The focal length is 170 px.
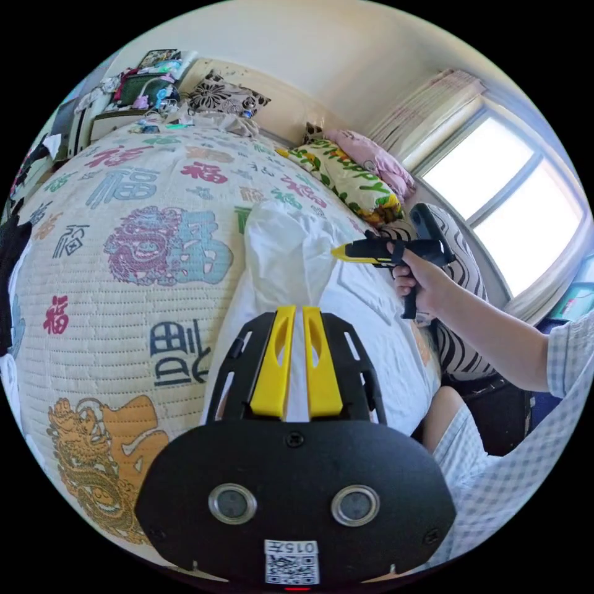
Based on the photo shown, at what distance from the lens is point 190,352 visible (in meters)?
0.210

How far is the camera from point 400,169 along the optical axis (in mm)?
1226

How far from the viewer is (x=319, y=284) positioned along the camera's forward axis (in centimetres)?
43.7

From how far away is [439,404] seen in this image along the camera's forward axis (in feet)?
1.747

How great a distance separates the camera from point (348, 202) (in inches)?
49.28

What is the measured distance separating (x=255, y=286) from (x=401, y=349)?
525 millimetres

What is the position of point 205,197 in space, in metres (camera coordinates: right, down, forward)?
(-0.264, -0.297, 0.388)

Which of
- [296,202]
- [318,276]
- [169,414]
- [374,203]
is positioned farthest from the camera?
[374,203]

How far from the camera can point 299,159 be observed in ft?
4.046

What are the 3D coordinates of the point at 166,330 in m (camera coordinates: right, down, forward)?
(-0.191, 0.037, 0.204)

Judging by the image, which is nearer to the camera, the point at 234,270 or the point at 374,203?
the point at 234,270

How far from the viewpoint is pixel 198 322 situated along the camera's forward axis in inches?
9.35

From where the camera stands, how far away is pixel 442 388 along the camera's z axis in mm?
613

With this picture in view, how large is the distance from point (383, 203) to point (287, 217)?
1.124 metres

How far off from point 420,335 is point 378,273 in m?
0.371

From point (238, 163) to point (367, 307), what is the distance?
33.69 inches

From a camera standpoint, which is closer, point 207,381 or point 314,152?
point 207,381

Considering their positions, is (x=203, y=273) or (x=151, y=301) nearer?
(x=151, y=301)

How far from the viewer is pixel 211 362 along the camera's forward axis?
0.221m

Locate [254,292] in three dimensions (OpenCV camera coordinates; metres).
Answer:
(-0.086, -0.021, 0.318)

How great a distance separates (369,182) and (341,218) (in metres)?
0.673

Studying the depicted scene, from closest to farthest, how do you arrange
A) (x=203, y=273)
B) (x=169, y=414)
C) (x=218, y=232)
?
(x=169, y=414) → (x=203, y=273) → (x=218, y=232)

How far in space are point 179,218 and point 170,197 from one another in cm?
10.2
